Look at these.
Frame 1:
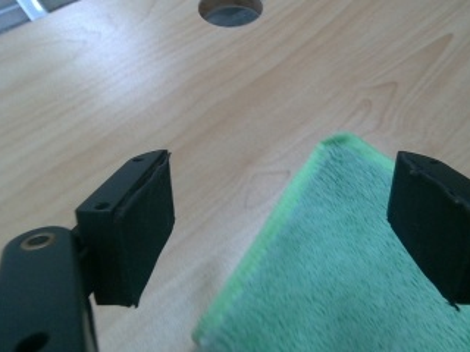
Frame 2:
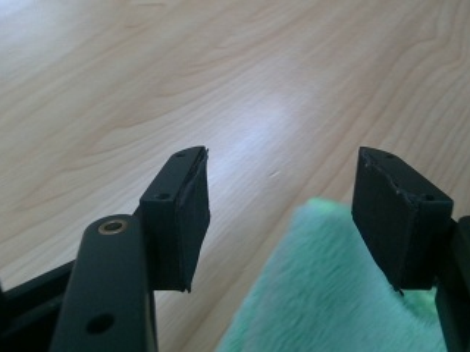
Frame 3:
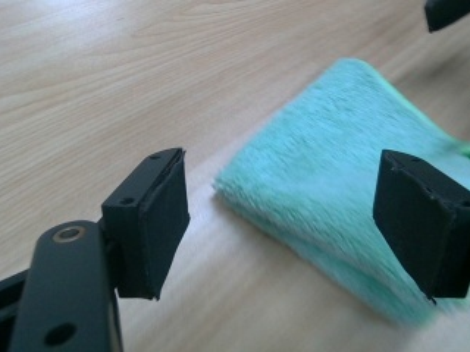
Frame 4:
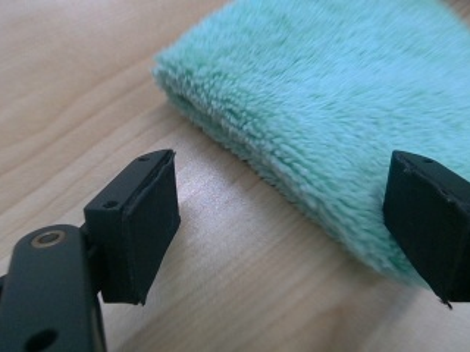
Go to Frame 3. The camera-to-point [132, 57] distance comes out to 216 millimetres.
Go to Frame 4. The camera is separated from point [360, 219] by 94 millimetres.
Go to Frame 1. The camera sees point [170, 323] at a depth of 141 millimetres.
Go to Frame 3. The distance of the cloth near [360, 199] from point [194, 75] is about 132 millimetres.
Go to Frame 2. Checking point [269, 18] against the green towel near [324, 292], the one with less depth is the green towel near [324, 292].
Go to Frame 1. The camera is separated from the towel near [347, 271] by 145 millimetres.
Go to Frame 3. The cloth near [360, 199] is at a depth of 157 millimetres.
